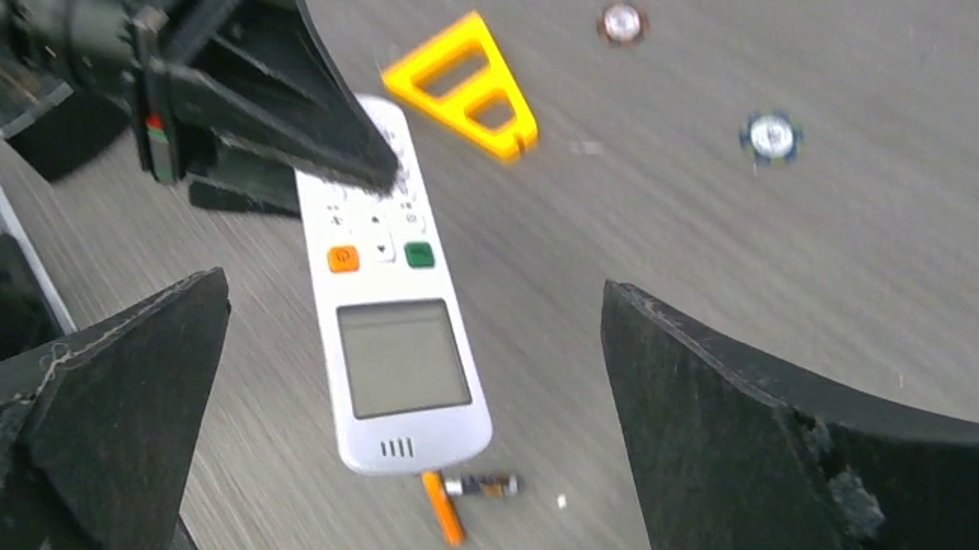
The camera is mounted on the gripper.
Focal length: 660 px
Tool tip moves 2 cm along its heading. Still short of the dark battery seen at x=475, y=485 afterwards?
yes
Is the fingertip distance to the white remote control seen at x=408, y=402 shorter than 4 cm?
no
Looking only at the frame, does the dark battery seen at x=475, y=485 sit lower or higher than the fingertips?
lower
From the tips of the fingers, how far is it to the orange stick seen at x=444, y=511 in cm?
27.6 cm
